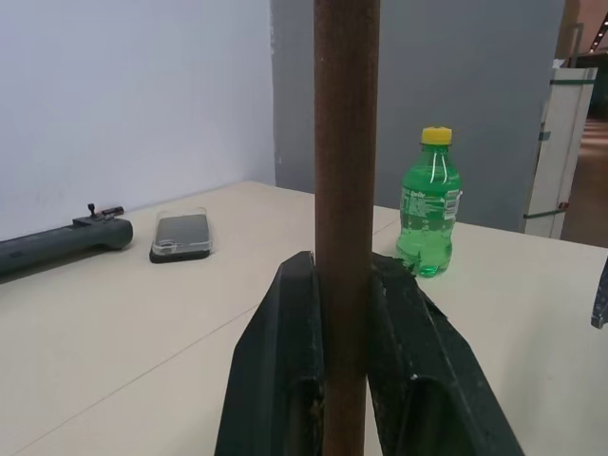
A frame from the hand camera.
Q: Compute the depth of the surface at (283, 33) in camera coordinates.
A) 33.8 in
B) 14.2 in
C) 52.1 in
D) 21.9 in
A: A) 33.8 in
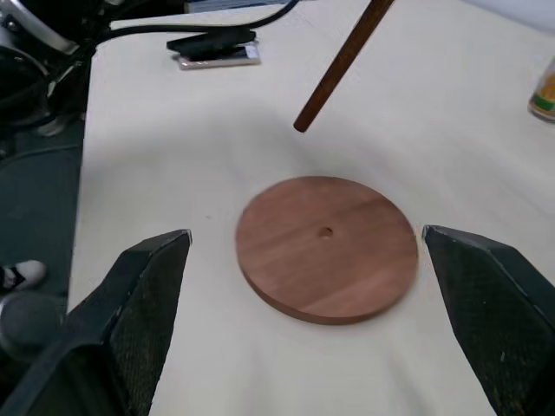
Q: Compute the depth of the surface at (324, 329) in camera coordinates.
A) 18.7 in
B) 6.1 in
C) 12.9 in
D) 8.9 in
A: D) 8.9 in
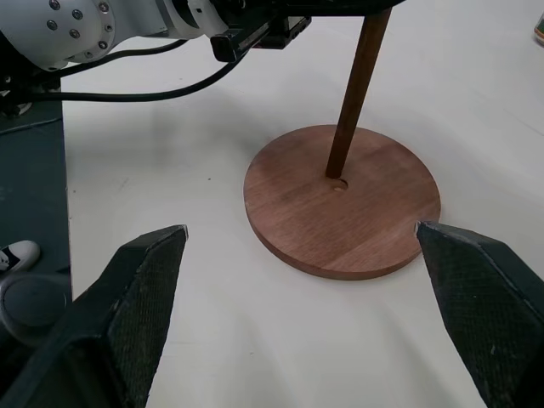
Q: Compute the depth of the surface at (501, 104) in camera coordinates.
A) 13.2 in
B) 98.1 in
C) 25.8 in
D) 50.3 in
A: A) 13.2 in
